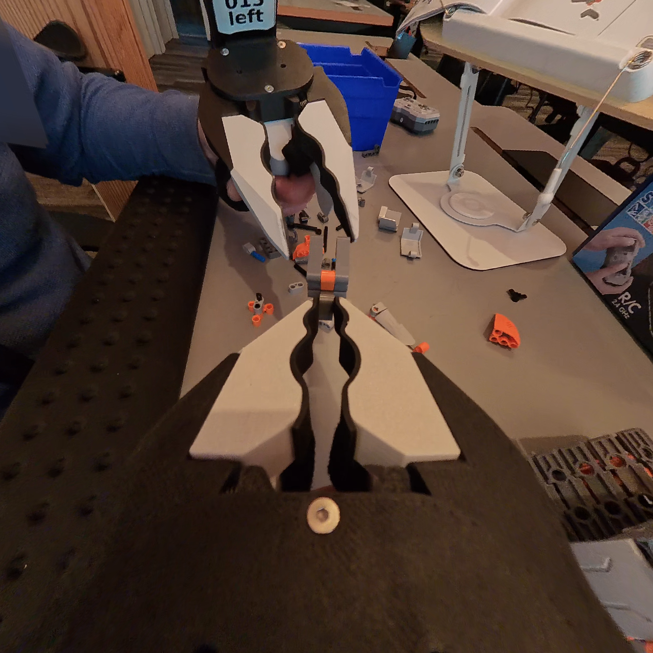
Query: depth from camera for the spot at (104, 52)
I need it in metres. Format: JSON
Result: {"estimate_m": 0.497}
Query: In this picture, how far from the camera is the spot at (229, 348)? I need it in metres. Format: JSON
Result: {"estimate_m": 0.234}
Query: If I'm looking through this camera, how far away is the spot at (160, 100)? I need it in metres. Format: JSON
Result: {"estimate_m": 0.280}
Query: Tell me how far into the scene the spot at (490, 211) sits, measured from the camera. I need it in metres. Format: JSON
Result: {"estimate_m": 0.378}
Query: For the spot at (121, 454) and the spot at (634, 14), whose distance to the camera is larger? Format: JSON
Result: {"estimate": "spot at (634, 14)"}
Query: The spot at (304, 96) — depth? I need it in metres. Format: JSON
Result: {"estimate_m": 0.195}
